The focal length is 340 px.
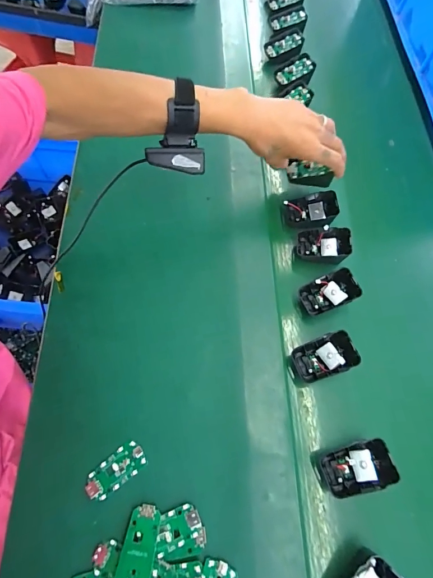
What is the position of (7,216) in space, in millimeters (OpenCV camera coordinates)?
(-446, -154, 713)

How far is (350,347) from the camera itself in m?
0.391

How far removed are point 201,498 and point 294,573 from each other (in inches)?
4.33

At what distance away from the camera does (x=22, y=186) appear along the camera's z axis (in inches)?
29.71

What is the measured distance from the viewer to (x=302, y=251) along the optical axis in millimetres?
470

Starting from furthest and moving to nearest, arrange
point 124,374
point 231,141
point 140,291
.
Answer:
point 231,141
point 140,291
point 124,374

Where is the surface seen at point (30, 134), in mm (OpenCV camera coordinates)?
(-169, -140, 302)

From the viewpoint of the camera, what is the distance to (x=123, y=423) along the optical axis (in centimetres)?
38.7

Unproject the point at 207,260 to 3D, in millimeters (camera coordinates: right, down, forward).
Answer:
(-14, -41, 481)

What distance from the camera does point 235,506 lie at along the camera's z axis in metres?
0.353

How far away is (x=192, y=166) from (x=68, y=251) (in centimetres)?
20.9

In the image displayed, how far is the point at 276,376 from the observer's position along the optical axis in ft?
1.334

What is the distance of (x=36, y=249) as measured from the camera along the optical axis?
69.8 cm

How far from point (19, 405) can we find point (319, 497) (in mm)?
380

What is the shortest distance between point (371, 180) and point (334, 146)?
16.8cm

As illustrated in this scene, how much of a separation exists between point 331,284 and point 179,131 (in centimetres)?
26.3

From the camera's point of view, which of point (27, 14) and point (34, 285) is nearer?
point (34, 285)

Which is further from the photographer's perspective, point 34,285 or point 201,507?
point 34,285

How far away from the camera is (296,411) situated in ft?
1.317

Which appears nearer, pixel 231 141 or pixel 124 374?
pixel 124 374

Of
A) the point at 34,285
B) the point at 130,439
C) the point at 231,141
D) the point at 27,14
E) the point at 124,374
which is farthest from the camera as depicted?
the point at 27,14

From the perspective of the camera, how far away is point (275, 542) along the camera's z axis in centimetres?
34.4

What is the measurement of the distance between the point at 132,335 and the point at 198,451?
0.523ft
